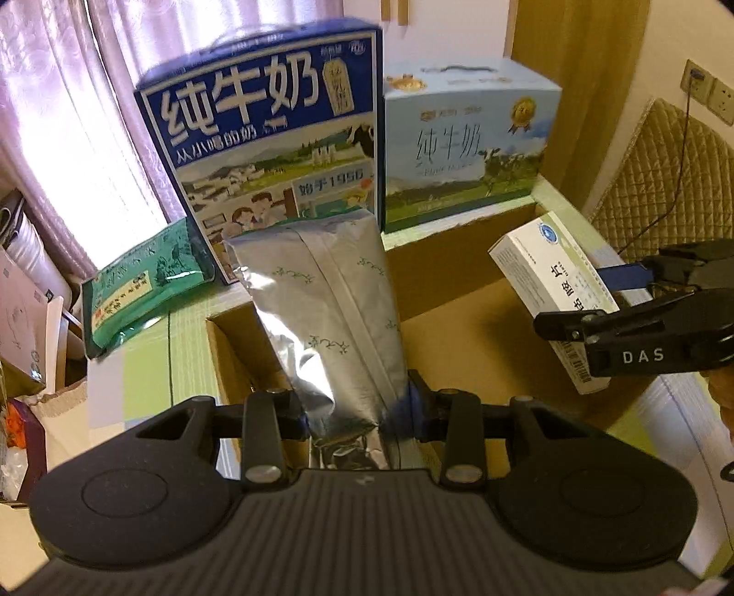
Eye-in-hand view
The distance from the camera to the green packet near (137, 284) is 14 inches.
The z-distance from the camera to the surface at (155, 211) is 46 inches.
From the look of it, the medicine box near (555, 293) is 7 inches from the camera.
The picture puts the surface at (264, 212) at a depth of 14 inches.
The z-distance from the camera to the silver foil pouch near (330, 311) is 5 inches.
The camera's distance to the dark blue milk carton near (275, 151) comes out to 12 inches.
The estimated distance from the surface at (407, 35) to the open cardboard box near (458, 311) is 28 inches.
